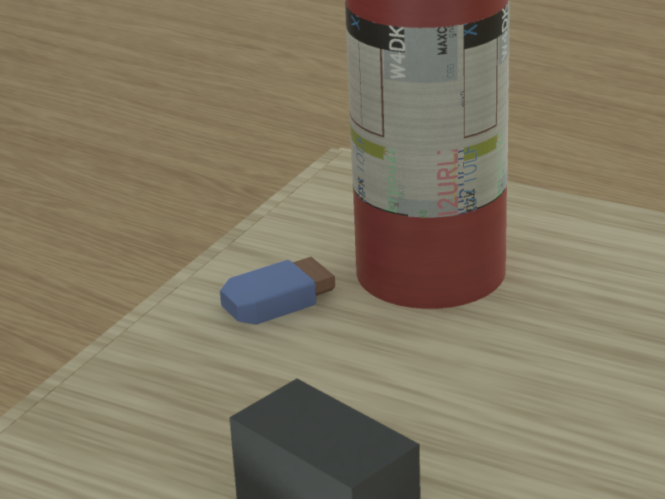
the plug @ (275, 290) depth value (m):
0.605
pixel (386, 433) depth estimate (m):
0.476
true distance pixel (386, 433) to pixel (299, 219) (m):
0.216
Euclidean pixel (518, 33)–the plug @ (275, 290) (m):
3.327
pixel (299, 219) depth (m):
0.679
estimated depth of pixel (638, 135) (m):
3.324
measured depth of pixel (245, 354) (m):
0.587
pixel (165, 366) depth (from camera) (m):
0.582
